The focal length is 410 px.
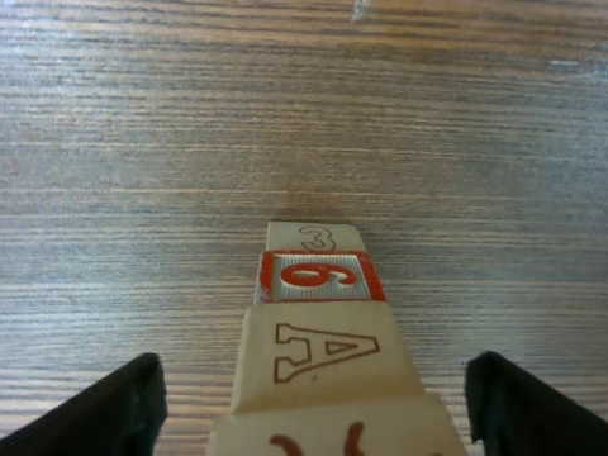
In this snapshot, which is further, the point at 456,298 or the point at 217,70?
the point at 456,298

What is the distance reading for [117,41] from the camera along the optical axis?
0.395 ft

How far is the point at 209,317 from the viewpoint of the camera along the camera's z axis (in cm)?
15.6

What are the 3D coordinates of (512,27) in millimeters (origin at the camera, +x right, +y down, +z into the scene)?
(64, -61, 122)

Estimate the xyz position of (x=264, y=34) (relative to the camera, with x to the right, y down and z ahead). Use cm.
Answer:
(-1.2, -5.7, 12.1)

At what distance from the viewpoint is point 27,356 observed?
6.25 inches

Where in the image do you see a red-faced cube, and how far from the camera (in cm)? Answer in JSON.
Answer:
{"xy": [321, 275], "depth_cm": 9.7}

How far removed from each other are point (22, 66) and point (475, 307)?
172 millimetres

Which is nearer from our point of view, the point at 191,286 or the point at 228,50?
the point at 228,50

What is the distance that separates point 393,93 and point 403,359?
8.8 cm

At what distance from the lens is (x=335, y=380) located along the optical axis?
2.55 inches

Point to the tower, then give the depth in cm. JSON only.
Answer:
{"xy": [321, 348], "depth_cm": 7.2}

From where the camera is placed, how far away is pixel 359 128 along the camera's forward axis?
0.432ft

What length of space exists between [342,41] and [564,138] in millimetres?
82

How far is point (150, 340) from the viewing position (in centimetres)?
15.8

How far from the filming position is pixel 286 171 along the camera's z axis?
0.447ft

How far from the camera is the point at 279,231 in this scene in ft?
0.44

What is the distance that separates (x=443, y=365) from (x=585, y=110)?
10.9cm

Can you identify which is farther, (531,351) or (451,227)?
(531,351)
